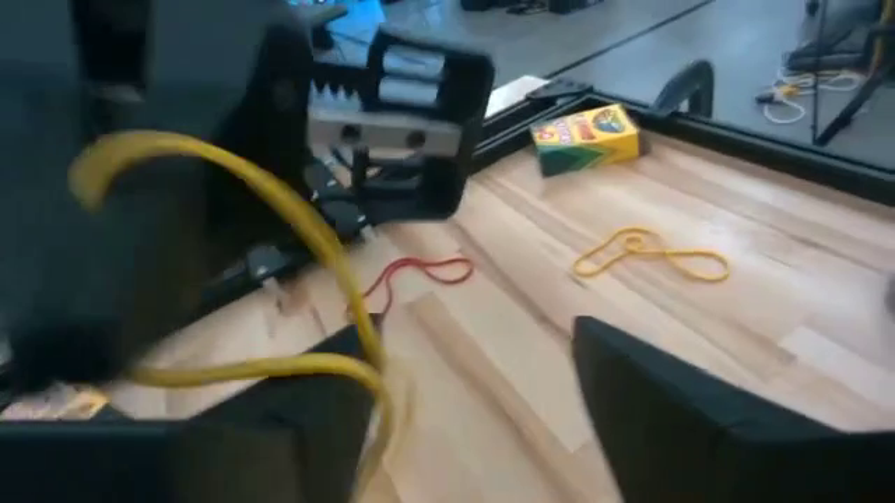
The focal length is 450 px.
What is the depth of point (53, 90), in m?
0.074
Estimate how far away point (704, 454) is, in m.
0.061
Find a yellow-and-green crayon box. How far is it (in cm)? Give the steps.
Location: (589, 139)
Endpoints: (538, 150), (638, 128)
Span in pixels = sqrt((638 - 538)^2 + (150 - 128)^2) = 102 px
Actual span ≈ 9.8 cm
Depth = focal length * actual span / span in pixels = 450 * 9.8 / 102 = 43.2 cm
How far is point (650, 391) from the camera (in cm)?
7.3
